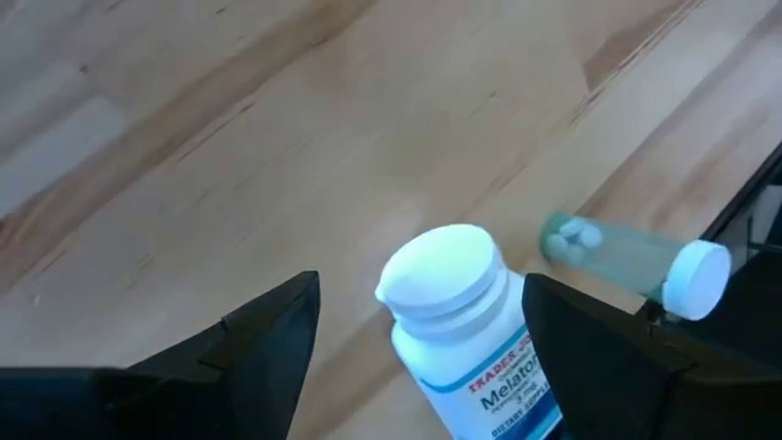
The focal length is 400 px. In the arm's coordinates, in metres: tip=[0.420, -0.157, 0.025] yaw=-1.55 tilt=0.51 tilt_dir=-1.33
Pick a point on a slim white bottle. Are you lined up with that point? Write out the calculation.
Slim white bottle: pixel (449, 291)
Going straight down, the gripper lands at: (369, 252)
Error right in the picture ≈ 0.012 m
Error up in the picture ≈ -0.005 m
Picture right, in the arm's axes = (cos(yaw), sin(yaw)) = (cos(-1.55), sin(-1.55)) = (0.021, -1.000)
Picture up, in the arm's axes = (-sin(yaw), cos(yaw)) = (1.000, 0.021)
Move = error right × picture right + error up × picture up = 0.012 × (0.021, -1.000) + (-0.005) × (1.000, 0.021) = (-0.005, -0.012) m
Goal = tip + move = (0.420, -0.157) + (-0.005, -0.012) = (0.415, -0.169) m
Length of the move = √((-0.005)² + (-0.012)²) = 0.013 m
Lined up (within 0.02 m)? 0.013 < 0.02, so yes
